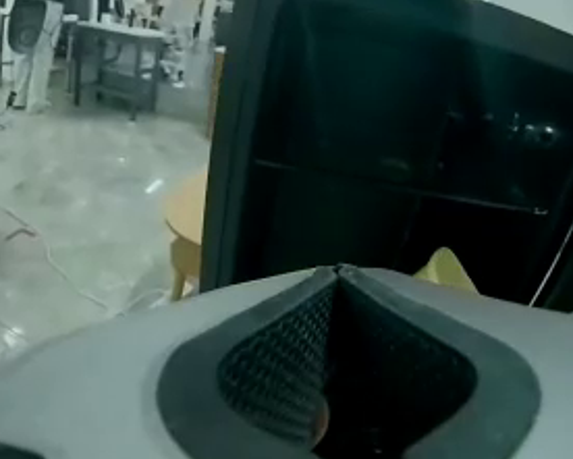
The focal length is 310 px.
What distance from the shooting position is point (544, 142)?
0.828ft

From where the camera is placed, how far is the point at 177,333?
81 mm

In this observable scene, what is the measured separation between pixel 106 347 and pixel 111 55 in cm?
313.7

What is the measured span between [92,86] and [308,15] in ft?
10.026

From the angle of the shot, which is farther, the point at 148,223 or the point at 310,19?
the point at 148,223

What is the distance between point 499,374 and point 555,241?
33.0 centimetres

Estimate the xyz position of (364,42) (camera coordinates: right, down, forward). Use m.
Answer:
(0.063, -0.148, 0.216)

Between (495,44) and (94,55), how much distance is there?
125.71 inches

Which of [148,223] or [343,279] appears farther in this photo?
[148,223]

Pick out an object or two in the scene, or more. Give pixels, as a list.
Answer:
- fridge [397, 123]

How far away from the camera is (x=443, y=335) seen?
0.074 metres

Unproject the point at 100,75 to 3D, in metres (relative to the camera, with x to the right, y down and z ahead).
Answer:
(-1.754, -1.265, 2.449)

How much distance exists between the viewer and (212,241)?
11.86 inches

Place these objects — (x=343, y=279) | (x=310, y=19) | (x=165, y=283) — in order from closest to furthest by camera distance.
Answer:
1. (x=343, y=279)
2. (x=310, y=19)
3. (x=165, y=283)

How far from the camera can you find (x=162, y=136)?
7.655 ft

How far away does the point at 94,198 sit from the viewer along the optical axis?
153.3 cm

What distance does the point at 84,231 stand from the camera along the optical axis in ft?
4.363

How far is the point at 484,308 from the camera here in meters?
0.082
